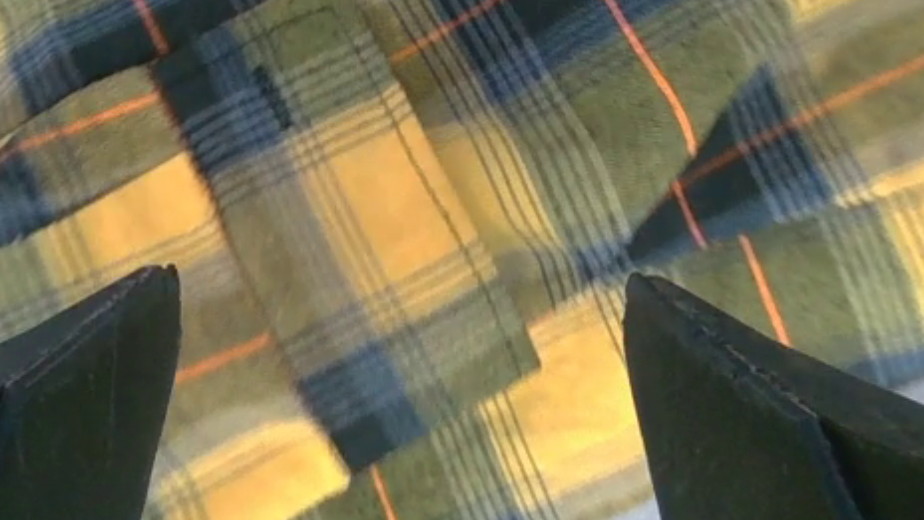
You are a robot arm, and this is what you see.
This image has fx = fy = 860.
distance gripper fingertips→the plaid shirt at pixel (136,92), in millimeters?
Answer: About 103 mm.
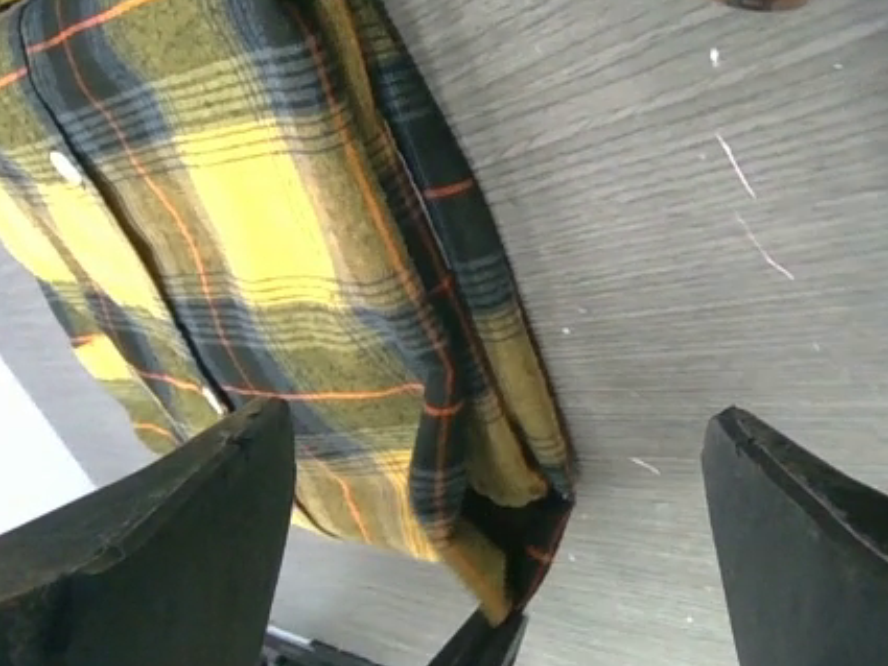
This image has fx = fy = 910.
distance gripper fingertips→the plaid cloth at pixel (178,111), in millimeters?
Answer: About 150 mm.
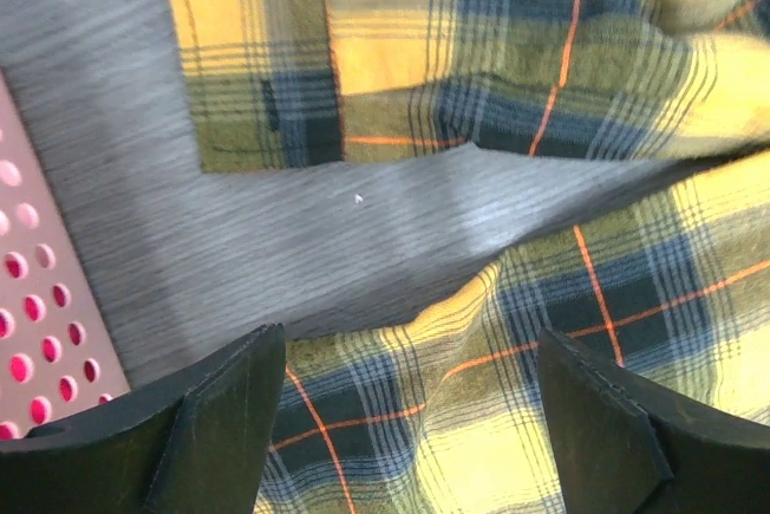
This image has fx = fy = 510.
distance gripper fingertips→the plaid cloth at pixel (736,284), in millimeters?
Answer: About 138 mm.
